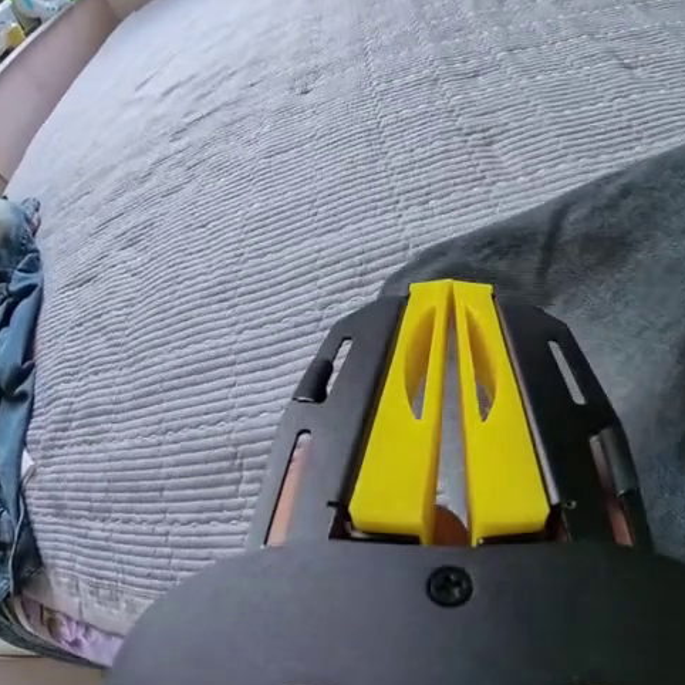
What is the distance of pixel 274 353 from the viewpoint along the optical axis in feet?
1.04

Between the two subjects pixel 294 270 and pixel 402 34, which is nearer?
pixel 294 270

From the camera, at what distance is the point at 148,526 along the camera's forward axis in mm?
314

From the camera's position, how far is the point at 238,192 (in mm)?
432

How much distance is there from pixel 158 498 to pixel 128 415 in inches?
3.40

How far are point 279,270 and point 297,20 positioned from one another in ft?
2.05

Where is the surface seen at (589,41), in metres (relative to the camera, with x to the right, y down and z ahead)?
(0.281, -0.365, 0.326)

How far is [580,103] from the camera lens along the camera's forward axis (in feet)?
0.97

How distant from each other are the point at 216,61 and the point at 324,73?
34.8 centimetres

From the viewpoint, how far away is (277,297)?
1.114 ft

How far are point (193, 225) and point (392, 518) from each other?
0.44 meters

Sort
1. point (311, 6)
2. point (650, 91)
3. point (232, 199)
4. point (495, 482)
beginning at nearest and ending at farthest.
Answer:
point (495, 482) → point (650, 91) → point (232, 199) → point (311, 6)

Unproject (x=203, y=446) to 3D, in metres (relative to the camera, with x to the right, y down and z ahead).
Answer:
(-0.111, 0.082, 0.311)

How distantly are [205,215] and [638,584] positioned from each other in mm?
477

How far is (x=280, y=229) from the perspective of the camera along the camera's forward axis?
375 mm

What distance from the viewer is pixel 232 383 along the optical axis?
323 millimetres

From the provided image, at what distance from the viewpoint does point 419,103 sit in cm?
38.1

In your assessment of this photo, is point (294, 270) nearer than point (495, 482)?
No

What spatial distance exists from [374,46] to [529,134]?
1.048 feet

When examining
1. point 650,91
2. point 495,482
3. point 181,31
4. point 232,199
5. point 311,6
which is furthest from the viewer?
point 181,31

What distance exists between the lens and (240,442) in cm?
29.9

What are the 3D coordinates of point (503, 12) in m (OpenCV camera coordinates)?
(0.206, -0.478, 0.414)
